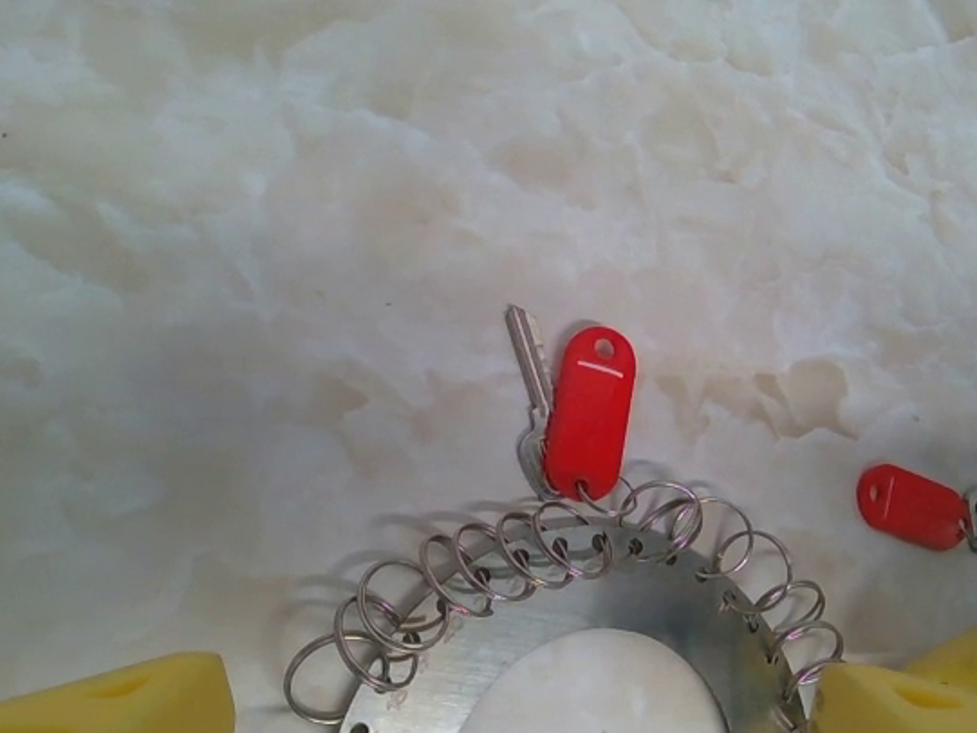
1. Asked to hand over the left-hand one of the two as seen in the picture, which would you give, the red key near x=903, y=502 or the red-headed key near x=595, y=383?
The red-headed key.
2. If y counts upward from the bottom of the image, does max(y of the red-headed key near x=595, y=383, y of the red key near x=903, y=502) equal the y of the red-headed key near x=595, y=383?
Yes.
3. Tap the red-headed key near x=595, y=383 on its left side, camera view. Does the red-headed key near x=595, y=383 end up farther or closer, relative to the red key near x=903, y=502?
Closer.
